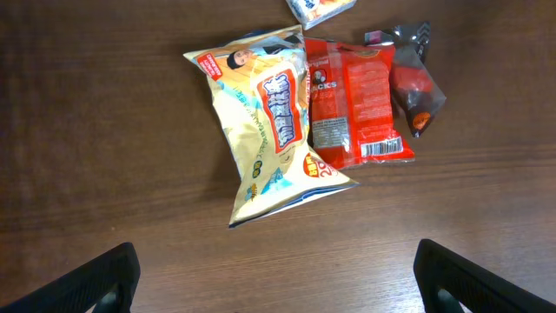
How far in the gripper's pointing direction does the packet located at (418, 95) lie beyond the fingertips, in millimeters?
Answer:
Something like 257 mm.
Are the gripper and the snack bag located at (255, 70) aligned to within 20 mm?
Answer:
no
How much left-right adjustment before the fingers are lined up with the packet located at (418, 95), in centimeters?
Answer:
Maybe 16.3 cm right.
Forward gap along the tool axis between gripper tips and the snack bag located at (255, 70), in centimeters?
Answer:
I'd say 22.3 cm.
